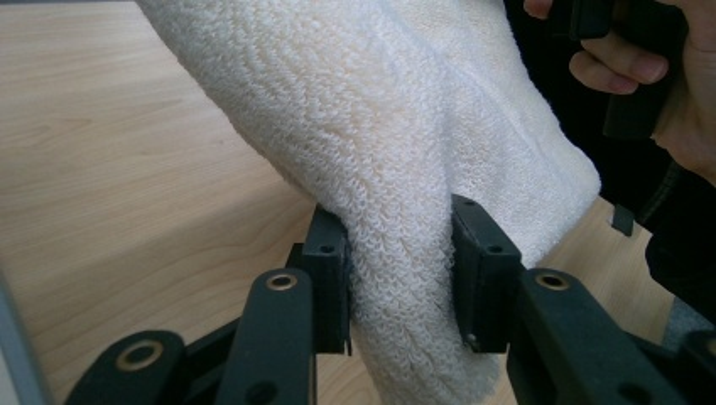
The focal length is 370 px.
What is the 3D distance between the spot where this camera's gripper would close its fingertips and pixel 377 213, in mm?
30

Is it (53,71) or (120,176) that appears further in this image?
(53,71)

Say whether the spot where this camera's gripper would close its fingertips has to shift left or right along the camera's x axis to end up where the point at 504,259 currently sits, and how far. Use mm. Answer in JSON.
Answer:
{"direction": "right", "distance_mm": 20}

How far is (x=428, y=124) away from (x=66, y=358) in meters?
0.204

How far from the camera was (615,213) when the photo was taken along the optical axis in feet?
1.289

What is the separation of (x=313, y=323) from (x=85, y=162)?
0.269 metres

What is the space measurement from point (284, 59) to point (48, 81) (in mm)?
323

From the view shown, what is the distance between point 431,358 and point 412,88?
0.065 metres

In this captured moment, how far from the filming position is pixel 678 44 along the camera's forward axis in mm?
181

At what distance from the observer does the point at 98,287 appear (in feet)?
0.663

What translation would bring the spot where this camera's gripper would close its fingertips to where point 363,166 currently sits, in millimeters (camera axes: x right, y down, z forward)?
(-8, -16, -29)

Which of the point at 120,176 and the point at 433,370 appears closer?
the point at 433,370

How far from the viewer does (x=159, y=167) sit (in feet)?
0.876

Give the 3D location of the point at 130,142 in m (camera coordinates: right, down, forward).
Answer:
(-0.172, -0.046, 0.275)

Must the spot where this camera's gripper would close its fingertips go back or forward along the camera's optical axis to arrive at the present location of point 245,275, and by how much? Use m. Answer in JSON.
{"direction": "forward", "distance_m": 0.115}

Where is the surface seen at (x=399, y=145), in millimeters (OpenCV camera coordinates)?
(10, -14, 88)

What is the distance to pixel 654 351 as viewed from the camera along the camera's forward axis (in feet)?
0.206

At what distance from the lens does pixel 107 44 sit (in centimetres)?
34.6

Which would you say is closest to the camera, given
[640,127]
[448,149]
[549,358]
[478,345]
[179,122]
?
[549,358]

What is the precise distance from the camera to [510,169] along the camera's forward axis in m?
0.141

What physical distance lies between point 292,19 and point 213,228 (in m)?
0.191

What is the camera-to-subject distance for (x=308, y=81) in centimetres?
8.2

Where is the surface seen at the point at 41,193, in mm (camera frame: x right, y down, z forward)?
(-200, -6, 229)

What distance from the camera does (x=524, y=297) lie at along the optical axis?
0.225 feet

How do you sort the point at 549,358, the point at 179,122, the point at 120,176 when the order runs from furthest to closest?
the point at 179,122 > the point at 120,176 > the point at 549,358

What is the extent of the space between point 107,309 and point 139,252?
3.8cm
